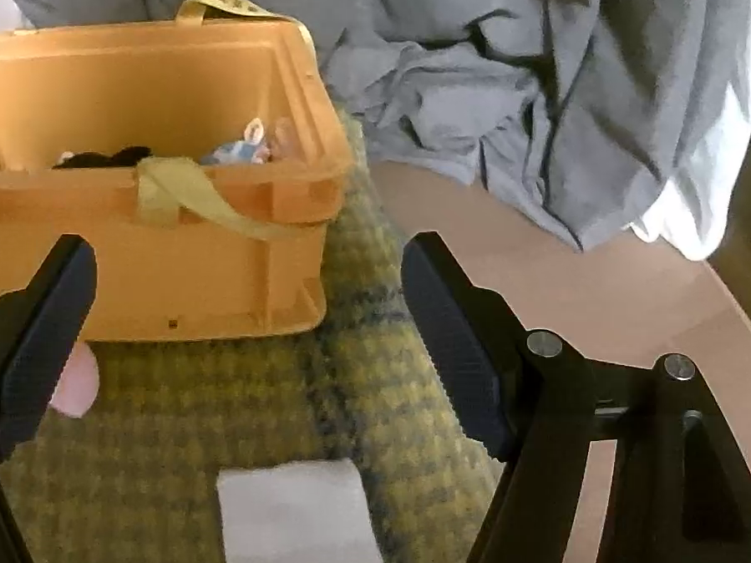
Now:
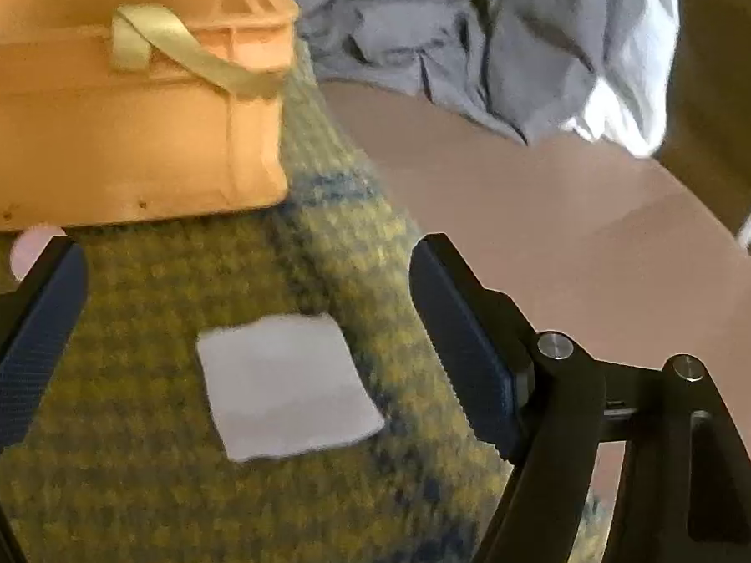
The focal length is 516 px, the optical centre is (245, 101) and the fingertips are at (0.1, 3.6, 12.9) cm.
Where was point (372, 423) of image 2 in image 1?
out of view
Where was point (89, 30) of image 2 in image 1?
[114, 180]
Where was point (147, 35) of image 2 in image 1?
[175, 195]
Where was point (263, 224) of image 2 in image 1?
[297, 350]
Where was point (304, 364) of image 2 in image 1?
[320, 513]
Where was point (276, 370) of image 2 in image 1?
[292, 516]
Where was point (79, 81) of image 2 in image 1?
[104, 223]
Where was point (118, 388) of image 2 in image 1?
[137, 516]
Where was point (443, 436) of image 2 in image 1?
out of view
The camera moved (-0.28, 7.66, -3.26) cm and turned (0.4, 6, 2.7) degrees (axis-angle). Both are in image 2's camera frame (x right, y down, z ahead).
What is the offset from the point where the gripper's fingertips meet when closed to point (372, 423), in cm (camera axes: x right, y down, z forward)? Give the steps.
Match in image 1: out of view, so can't triangulate
Estimated depth ≈ 19.8 cm
Right of the camera ≈ 5.8 cm
Down from the camera ≈ 14.8 cm
Offset = (right, down, depth) - fingertips = (5.8, 14.8, 19.8) - (0.1, 3.6, 12.9) = (5.7, 11.2, 6.9) cm
Would closing now pinch that exact spot? no
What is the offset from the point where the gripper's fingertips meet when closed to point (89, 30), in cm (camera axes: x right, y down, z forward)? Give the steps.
Match in image 1: (114, 180)
Lens distortion: small
With the camera's turn undone = (114, 180) rotated by (-0.4, -6, -2.7) degrees = (59, 194)
Disparity in y = 194 - 30 = 164 px
Pixels from centre = 194 - 101 = 93 px
Depth = (focal length · move down - pixels from centre · move ahead) / disparity = (516 · 7.66 - 93 · (-3.26)) / 164 = (3952.56 - (-303.18)) / 164 = 4255.74 / 164 = 25.9 cm
Right of the camera ≈ -8.1 cm
Down from the camera ≈ -3.7 cm
Offset = (right, down, depth) - fingertips = (-8.1, -3.7, 25.9) - (0.1, 3.6, 12.9) = (-8.2, -7.3, 13.0) cm
Would closing now pinch that exact spot? no
